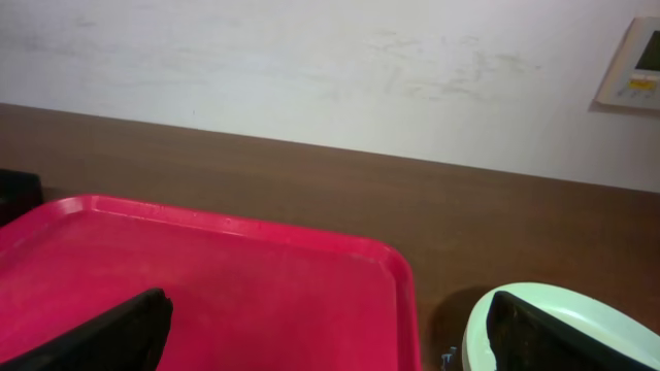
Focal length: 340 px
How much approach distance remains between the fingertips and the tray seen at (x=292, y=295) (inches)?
6.7in or so.
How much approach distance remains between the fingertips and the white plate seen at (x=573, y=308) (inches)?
5.7in or so.
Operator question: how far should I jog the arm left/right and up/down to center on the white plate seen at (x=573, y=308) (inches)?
Shift it 8.4in right and 5.7in down.
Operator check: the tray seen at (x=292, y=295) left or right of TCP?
Pretty sure it's left.
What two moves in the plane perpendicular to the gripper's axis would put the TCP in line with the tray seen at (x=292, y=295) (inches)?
Shift 1.3in left and 6.0in down.
